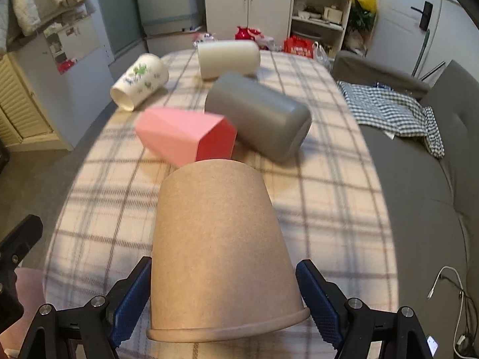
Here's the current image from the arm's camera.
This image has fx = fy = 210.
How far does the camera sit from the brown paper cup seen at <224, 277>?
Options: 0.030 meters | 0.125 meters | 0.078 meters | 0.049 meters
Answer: 0.078 meters
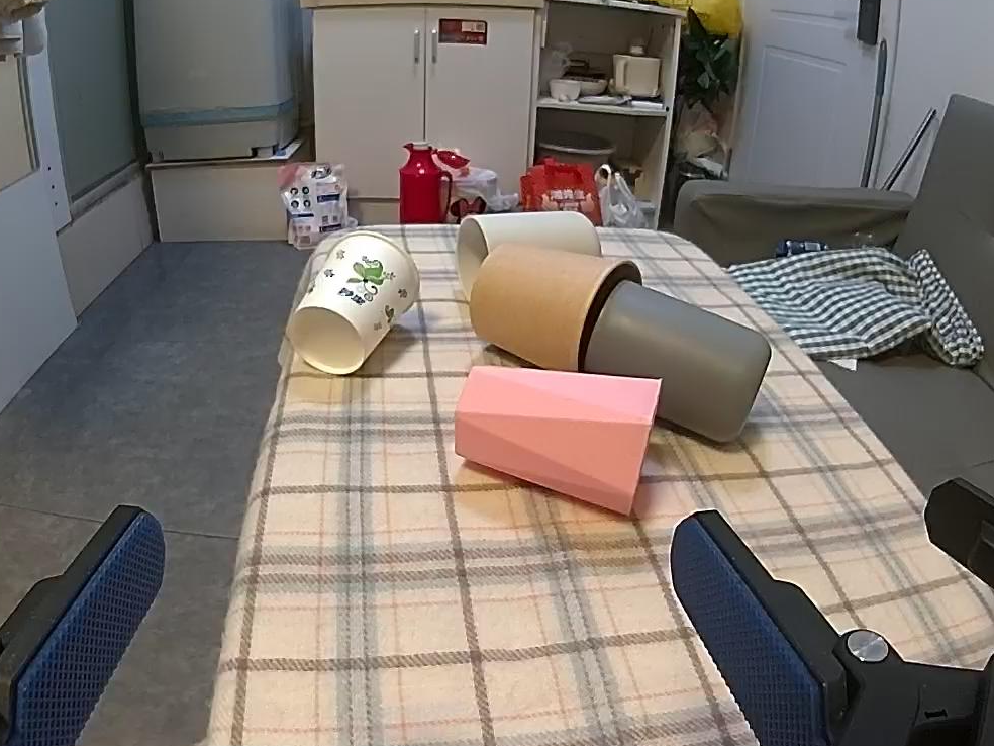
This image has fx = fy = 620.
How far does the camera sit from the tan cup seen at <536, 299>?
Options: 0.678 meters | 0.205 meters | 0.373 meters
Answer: 0.373 meters
